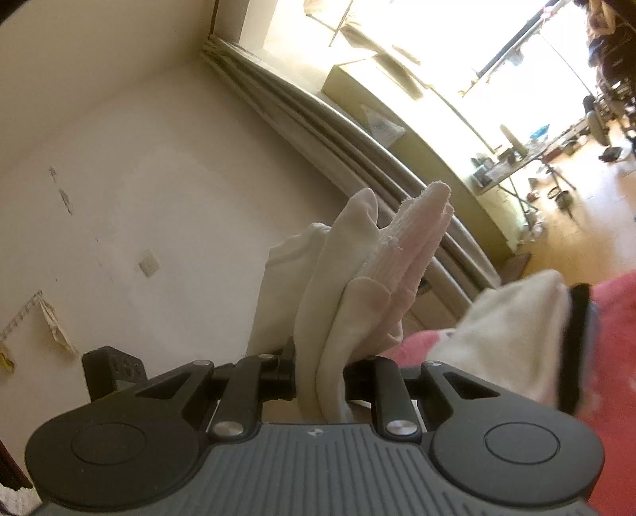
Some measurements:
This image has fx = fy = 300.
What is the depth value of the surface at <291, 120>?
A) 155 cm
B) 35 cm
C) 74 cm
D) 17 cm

A)

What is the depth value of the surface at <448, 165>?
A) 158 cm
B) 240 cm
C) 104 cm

A)

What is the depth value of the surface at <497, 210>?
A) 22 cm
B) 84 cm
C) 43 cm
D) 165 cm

D)

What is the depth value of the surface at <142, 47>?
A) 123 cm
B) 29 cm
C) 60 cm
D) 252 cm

A)

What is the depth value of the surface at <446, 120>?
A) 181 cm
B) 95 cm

A)

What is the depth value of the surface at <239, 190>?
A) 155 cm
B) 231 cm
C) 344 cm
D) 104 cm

A)

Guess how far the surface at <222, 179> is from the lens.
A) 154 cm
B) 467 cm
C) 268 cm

A)

